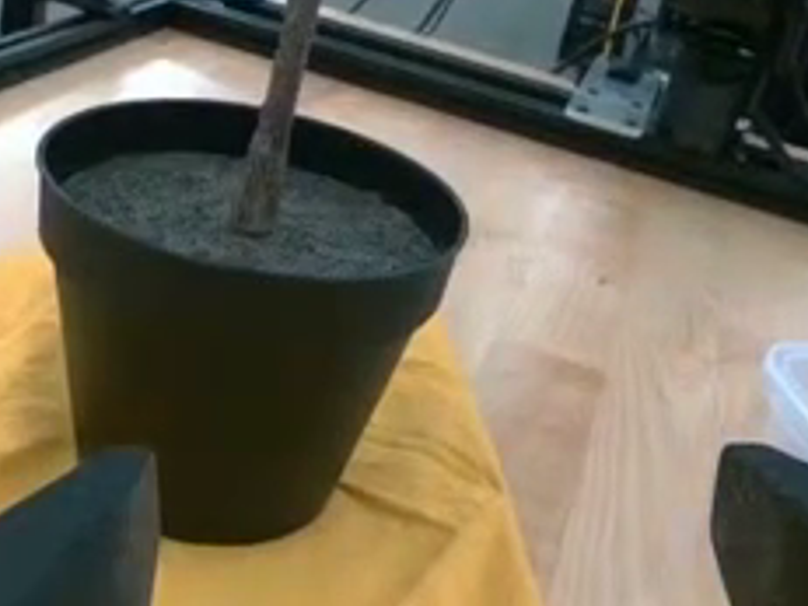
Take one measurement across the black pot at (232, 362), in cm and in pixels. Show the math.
True span ≈ 9.3 cm
Opposite edges: (64, 320), (421, 320)
Span in pixels = 421 - 64 = 357 px
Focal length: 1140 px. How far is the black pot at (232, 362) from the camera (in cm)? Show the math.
Depth = focal length × true span / span in pixels = 1140 × 9.3 / 357 = 29.7 cm
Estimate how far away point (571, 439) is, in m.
0.413
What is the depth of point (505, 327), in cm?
48.4
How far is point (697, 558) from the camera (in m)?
0.365
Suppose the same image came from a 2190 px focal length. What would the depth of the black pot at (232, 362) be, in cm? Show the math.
Depth = focal length × true span / span in pixels = 2190 × 9.3 / 357 = 57.1 cm
